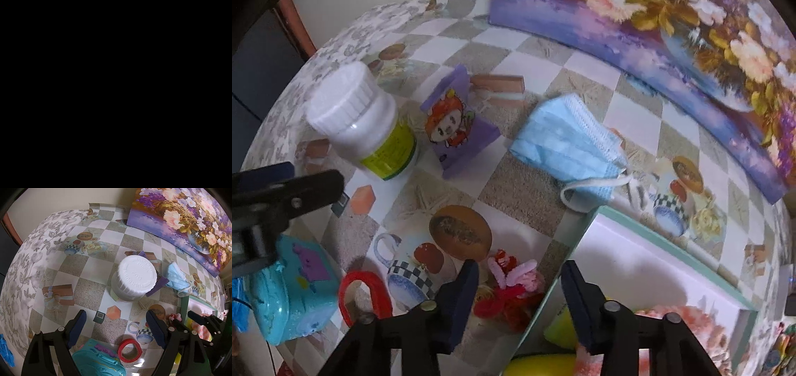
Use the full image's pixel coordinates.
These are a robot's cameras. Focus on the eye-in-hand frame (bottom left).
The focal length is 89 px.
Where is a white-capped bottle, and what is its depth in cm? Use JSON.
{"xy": [136, 276], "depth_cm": 9.8}
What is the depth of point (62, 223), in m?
0.249
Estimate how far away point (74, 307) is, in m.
0.175
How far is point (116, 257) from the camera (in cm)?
21.9
